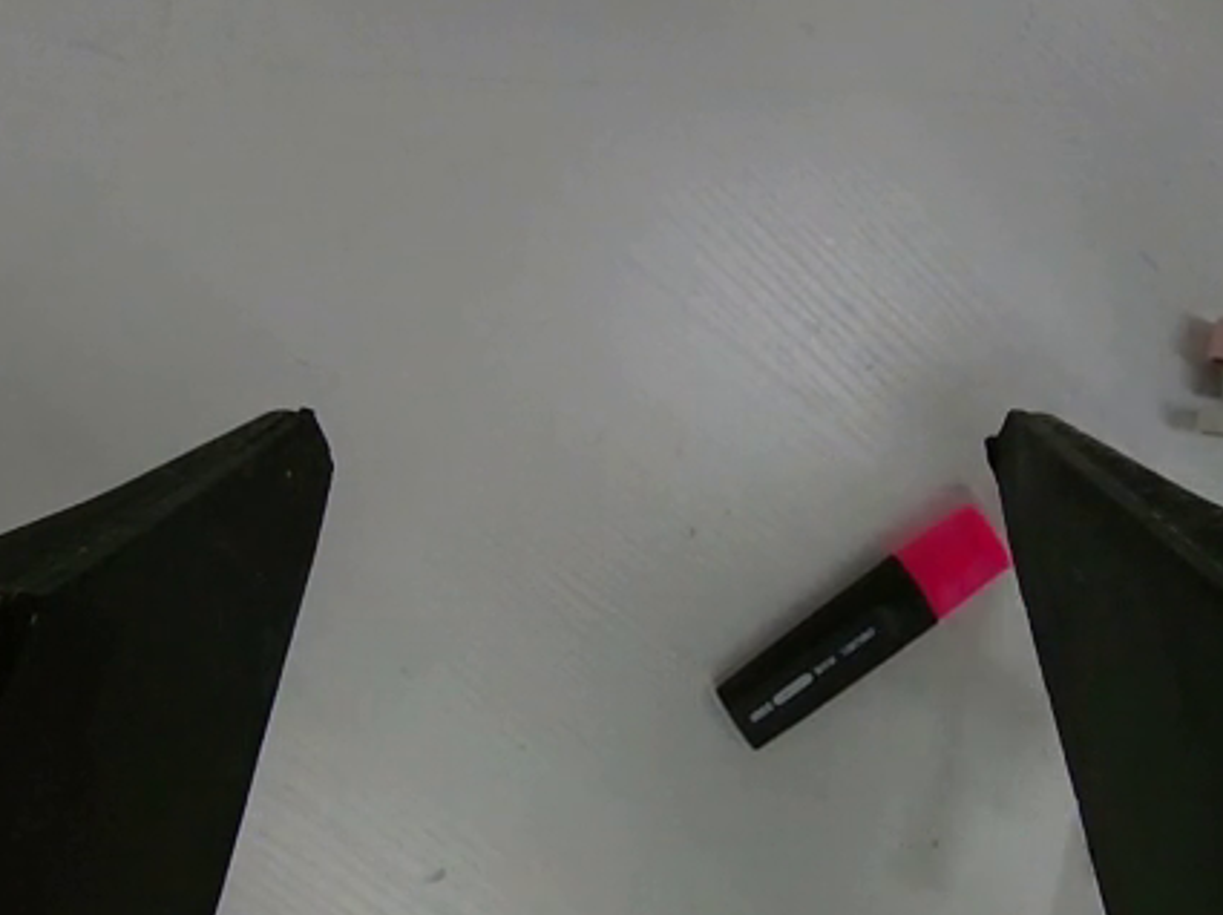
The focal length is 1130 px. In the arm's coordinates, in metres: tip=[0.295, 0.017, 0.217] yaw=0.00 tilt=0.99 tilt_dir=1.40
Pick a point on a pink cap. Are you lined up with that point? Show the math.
Pink cap: pixel (956, 556)
Spot straight below the gripper: (522, 414)
Offset right in the picture ≈ 0.140 m
Offset up in the picture ≈ -0.048 m
Picture right, in the arm's axes = (cos(yaw), sin(yaw)) = (cos(0.00), sin(0.00)) = (1.000, 0.000)
Picture up, in the arm's axes = (-sin(yaw), cos(yaw)) = (0.000, 1.000)
Move = offset right × picture right + offset up × picture up = 0.140 × (1.000, 0.000) + (-0.048) × (0.000, 1.000) = (0.140, -0.048) m
Goal = tip + move = (0.295, 0.017) + (0.140, -0.048) = (0.435, -0.031) m
Distance to move = √(0.140² + (-0.048)²) = 0.148 m
Lined up (within 0.02 m)? 0.148 ≥ 0.02, so no
